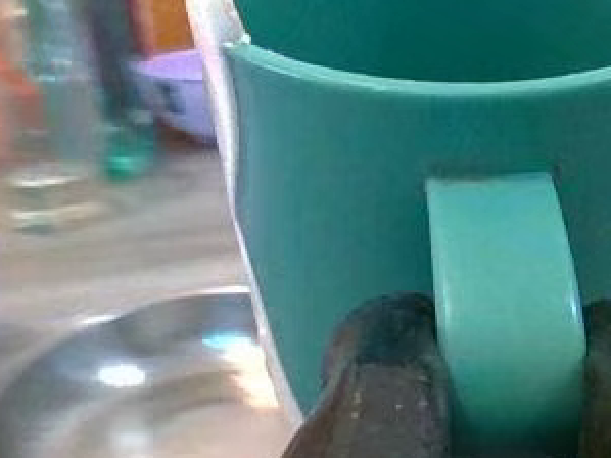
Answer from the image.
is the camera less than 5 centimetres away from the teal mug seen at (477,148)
no
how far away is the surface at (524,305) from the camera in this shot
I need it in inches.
Roughly 3.1 inches from the viewpoint.
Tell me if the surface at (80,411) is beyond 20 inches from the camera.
no
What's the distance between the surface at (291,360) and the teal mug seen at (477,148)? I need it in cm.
About 5.9 centimetres apart.
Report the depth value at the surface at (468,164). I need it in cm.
Looks like 9.4 centimetres.
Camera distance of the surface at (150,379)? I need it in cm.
34.3 centimetres.
